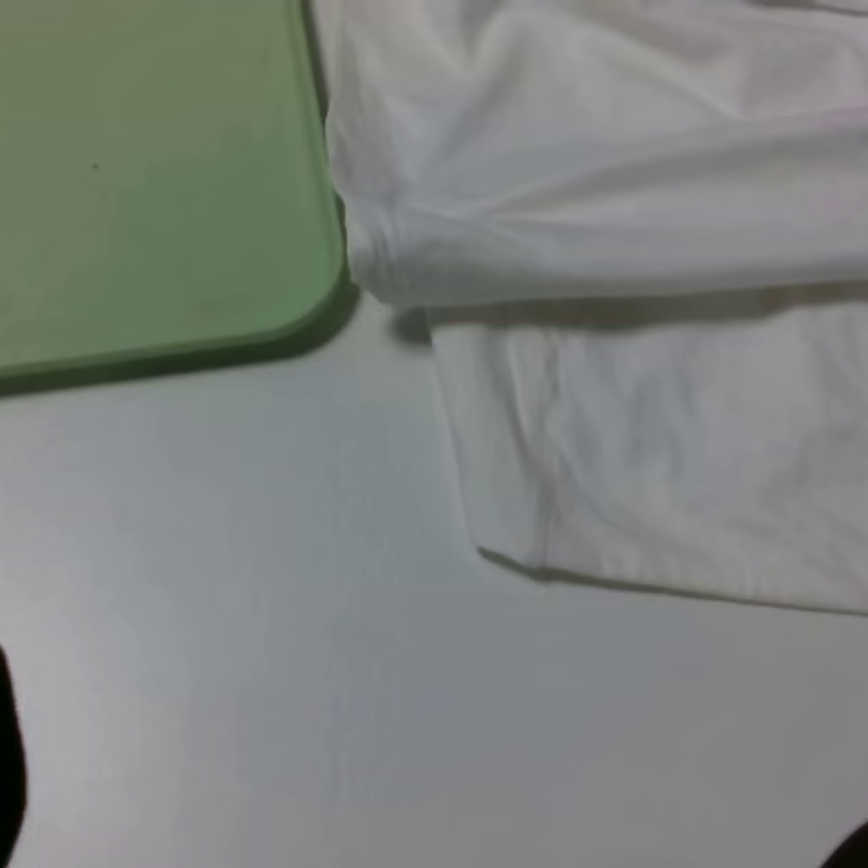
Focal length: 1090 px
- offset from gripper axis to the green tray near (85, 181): Left 111 millimetres; up 14 millimetres.
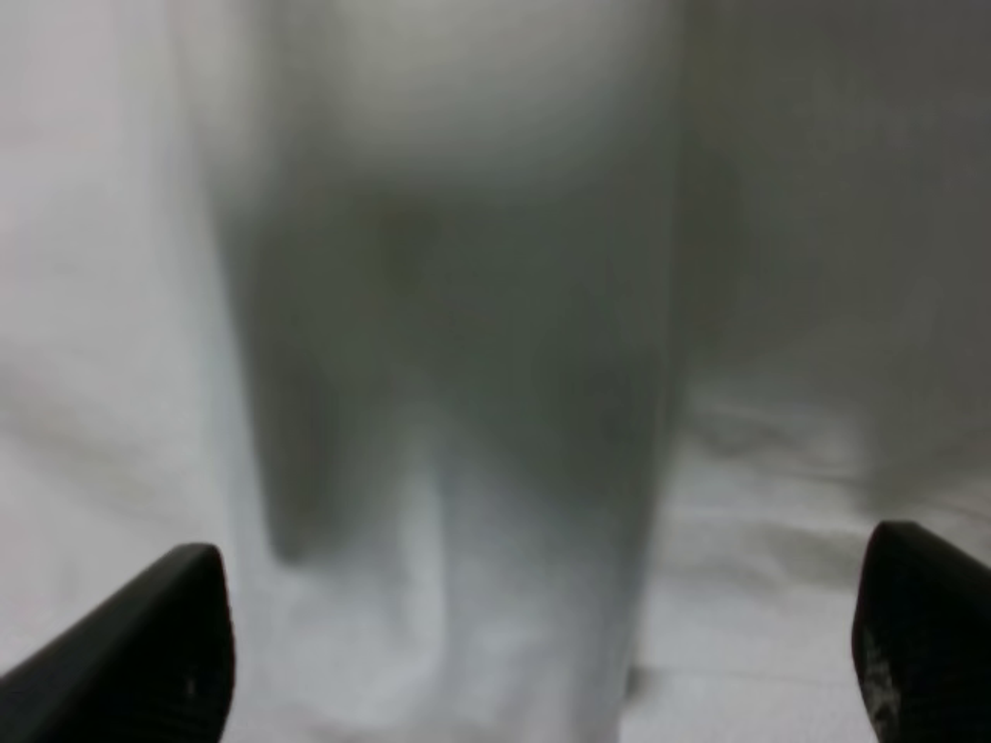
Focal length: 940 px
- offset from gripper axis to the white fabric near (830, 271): Right 31 millimetres; up 47 millimetres.
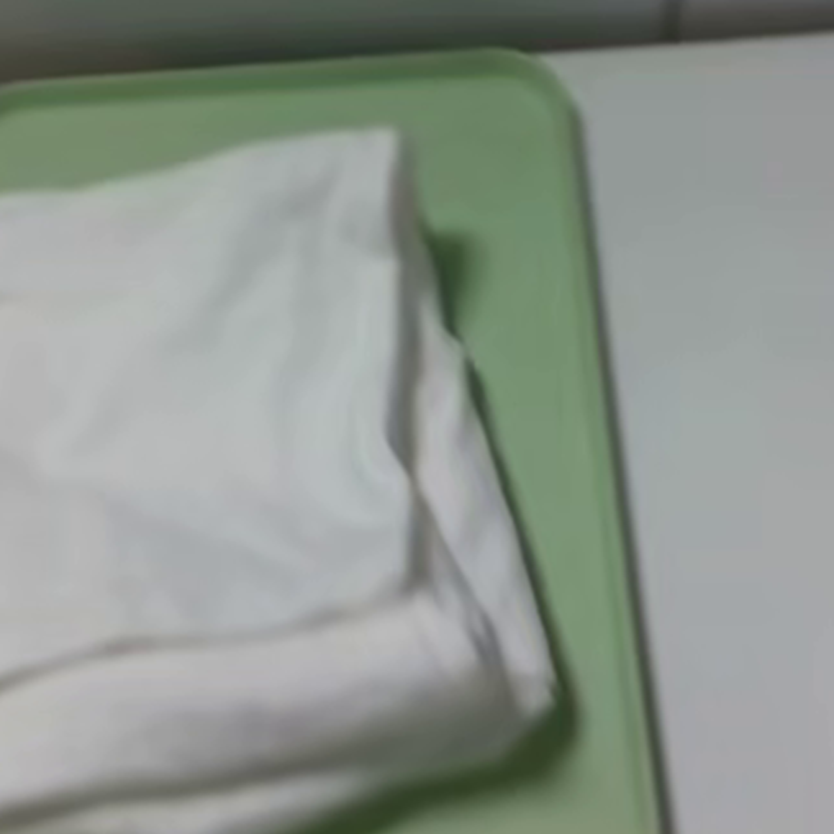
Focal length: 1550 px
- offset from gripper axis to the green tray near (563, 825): Right 29 millimetres; down 222 millimetres.
